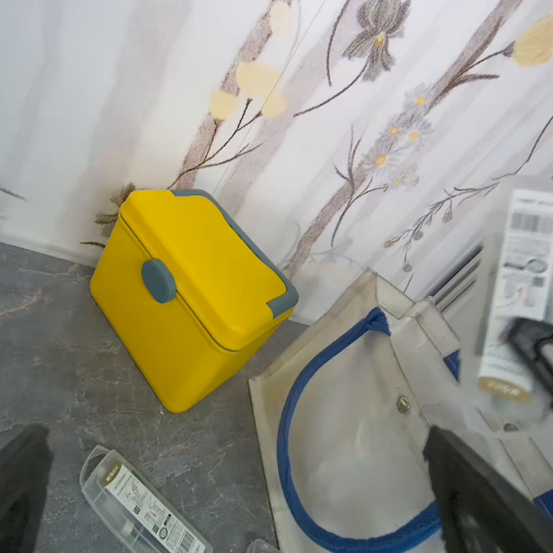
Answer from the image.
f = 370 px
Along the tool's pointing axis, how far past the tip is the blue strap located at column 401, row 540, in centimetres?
8.1 cm
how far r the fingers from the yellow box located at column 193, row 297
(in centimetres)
28.4 cm
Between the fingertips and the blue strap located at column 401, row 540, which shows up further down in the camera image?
the blue strap located at column 401, row 540
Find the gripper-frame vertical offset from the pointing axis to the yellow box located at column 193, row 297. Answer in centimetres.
down: 13.6 cm
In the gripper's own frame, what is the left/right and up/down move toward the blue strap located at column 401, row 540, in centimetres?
right: 11.6 cm / down: 21.4 cm
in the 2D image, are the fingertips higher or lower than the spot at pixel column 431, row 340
lower
